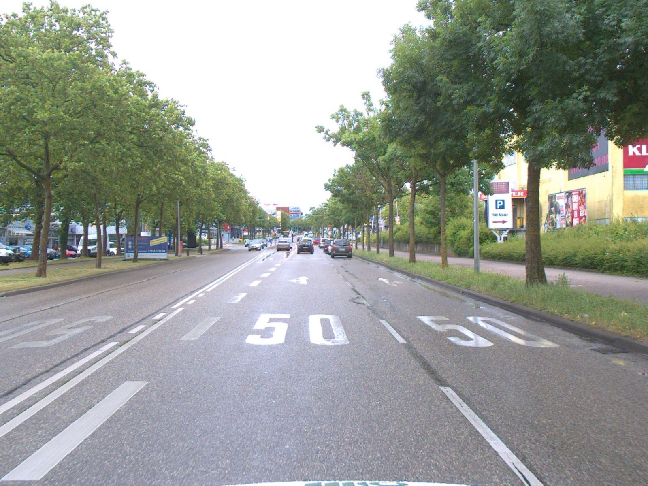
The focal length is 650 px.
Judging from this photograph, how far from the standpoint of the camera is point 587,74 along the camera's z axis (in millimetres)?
13517

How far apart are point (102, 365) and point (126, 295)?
37.5ft

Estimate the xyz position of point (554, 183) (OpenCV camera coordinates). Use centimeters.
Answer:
(2036, -501, 5778)

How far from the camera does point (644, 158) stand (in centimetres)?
4628

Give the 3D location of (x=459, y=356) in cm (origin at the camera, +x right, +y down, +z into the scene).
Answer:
(181, 145, 877)

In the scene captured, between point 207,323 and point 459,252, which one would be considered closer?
point 207,323

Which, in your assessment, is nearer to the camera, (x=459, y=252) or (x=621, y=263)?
(x=621, y=263)

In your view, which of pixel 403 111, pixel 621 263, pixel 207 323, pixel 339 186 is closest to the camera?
pixel 207 323

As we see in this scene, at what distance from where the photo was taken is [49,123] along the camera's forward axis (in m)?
25.8

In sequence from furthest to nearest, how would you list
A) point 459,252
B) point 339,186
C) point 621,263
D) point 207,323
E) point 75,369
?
point 339,186 > point 459,252 > point 621,263 > point 207,323 > point 75,369

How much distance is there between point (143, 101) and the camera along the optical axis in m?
30.5

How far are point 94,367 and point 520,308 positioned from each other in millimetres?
10090

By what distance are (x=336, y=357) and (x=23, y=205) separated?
43.9m

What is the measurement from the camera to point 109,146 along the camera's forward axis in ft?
104

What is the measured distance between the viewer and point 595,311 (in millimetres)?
11840

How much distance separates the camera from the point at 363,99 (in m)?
44.8

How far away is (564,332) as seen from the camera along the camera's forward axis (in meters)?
11.2

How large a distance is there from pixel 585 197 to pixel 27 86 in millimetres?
36685

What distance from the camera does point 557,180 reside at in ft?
187

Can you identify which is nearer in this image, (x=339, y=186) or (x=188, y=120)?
(x=188, y=120)

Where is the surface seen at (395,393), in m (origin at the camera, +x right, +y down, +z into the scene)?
(0.72, 1.44, 6.58)

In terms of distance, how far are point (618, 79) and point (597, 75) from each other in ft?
1.37

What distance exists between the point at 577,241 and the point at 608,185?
21659mm
